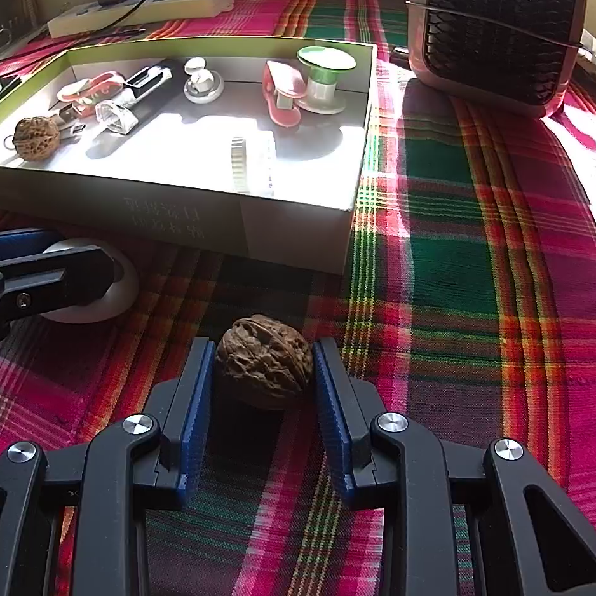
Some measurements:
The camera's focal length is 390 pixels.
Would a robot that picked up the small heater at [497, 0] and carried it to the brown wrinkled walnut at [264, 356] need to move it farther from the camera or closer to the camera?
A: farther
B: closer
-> B
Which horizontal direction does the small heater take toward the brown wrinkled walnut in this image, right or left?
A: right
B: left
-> B
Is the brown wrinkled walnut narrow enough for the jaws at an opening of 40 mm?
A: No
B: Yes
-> B
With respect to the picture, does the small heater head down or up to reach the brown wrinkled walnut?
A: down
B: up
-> A
